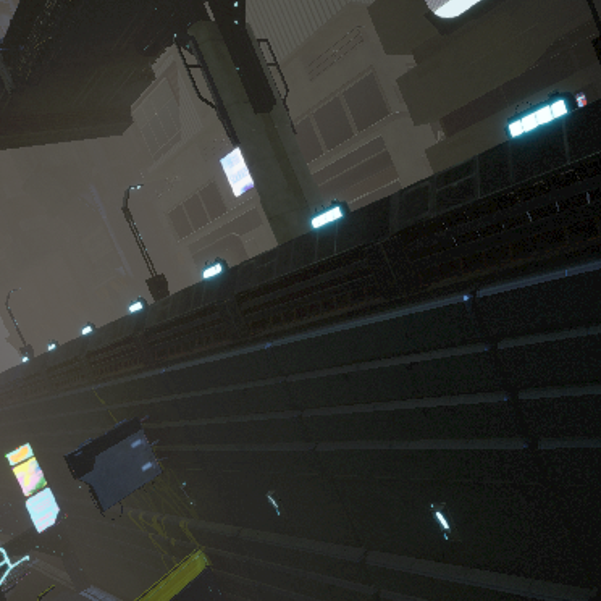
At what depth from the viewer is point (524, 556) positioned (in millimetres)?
10046

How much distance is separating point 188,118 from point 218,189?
548cm

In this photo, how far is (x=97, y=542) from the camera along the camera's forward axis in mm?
30347

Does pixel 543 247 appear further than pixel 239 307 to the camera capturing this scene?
No

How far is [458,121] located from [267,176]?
9.13 metres

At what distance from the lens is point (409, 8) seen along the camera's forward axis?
18178 mm

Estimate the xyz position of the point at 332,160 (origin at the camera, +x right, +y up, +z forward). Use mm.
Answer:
(1877, 8067, 29114)

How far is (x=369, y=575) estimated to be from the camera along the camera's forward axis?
13.8 meters

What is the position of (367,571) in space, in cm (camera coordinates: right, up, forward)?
(181, -693, 1381)

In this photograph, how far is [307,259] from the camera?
1210 centimetres

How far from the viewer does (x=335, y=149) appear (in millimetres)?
28534

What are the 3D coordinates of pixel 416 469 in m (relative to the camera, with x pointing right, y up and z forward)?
(2.48, -3.53, 11.00)

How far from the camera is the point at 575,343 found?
7.51 meters

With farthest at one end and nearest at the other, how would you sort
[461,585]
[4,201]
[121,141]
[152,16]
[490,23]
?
[4,201]
[121,141]
[152,16]
[490,23]
[461,585]

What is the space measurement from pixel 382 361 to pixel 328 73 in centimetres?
2125

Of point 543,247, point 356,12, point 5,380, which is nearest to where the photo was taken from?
point 543,247

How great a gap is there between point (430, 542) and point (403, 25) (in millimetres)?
17314

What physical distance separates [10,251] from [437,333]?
62.3 metres

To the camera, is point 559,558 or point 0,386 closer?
point 559,558

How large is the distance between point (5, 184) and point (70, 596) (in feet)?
137

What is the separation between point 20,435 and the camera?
35.1 m

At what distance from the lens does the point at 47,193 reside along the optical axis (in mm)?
50694

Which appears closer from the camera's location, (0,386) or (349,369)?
(349,369)
